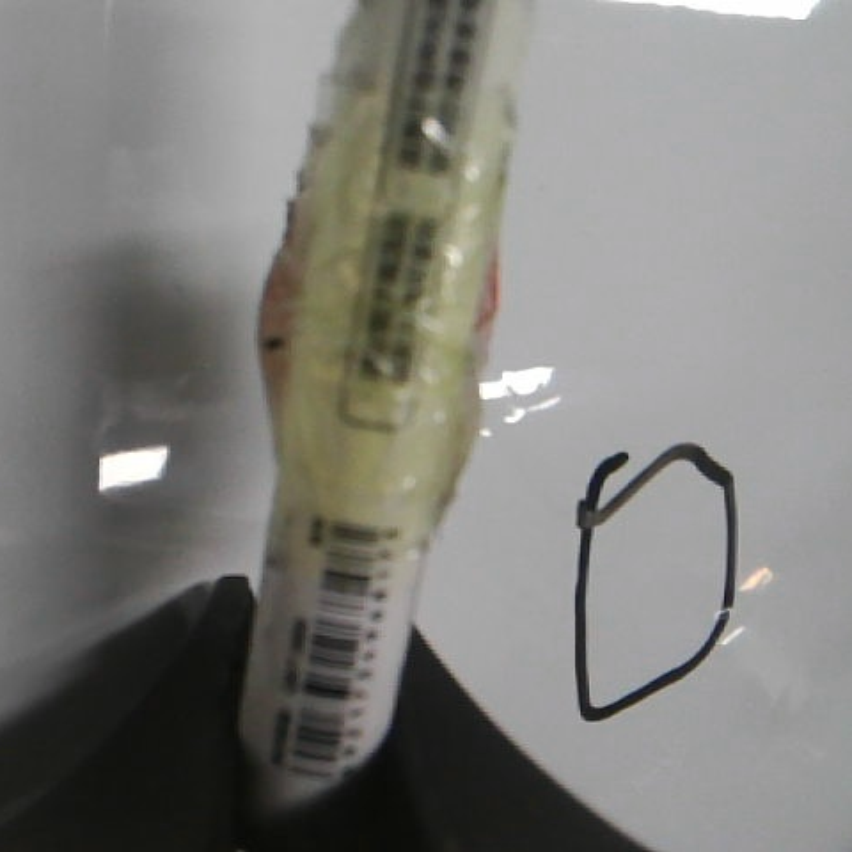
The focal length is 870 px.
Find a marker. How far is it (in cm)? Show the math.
Pixel: (393, 355)
Endpoints: (267, 393), (479, 417)
Span in the image = √((479 − 267)² + (417 − 393)²) = 213 px
True span ≈ 1.9 cm
Depth = focal length × true span ÷ span in the image = 870 × 1.9 ÷ 213 = 7.8 cm
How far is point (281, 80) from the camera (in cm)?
11.8
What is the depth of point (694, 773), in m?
0.192
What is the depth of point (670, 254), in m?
0.166
